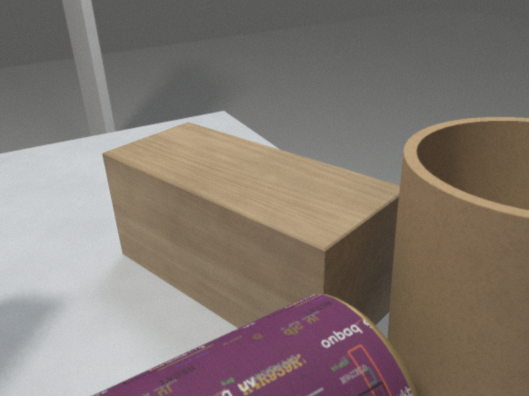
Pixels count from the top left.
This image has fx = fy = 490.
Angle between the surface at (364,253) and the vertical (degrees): 0
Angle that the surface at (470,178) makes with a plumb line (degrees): 1
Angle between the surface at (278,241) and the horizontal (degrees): 90
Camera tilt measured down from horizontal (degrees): 28
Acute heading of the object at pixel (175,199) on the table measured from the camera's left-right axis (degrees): 42
